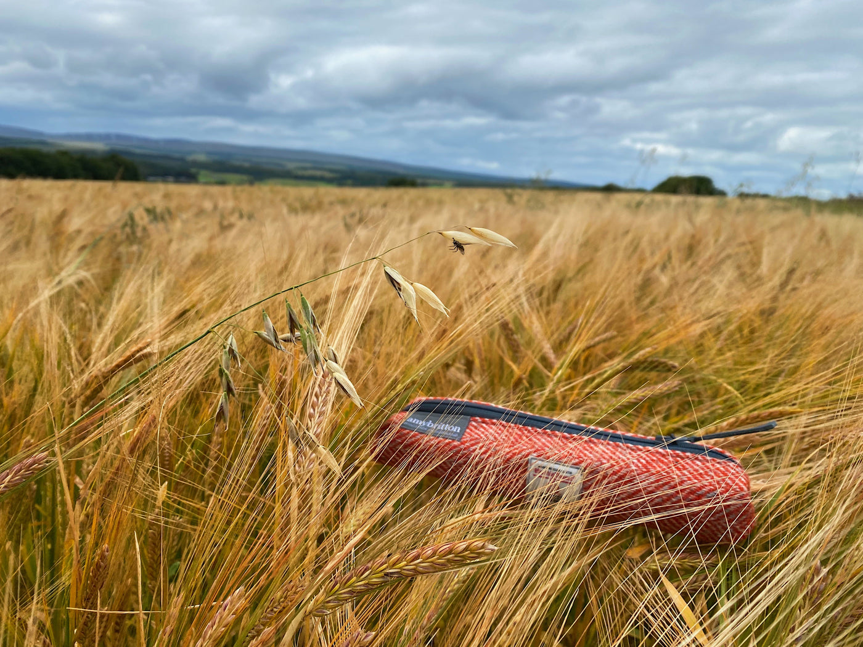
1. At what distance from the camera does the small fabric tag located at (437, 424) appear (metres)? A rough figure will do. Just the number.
0.30
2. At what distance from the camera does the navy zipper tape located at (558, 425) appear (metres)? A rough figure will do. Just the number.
0.30
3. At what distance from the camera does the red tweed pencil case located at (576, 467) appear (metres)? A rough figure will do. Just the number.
0.28
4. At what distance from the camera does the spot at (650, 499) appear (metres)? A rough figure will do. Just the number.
0.27
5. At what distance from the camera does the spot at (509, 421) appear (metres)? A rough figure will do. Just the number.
0.31
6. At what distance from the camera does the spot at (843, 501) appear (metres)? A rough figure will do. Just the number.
0.24
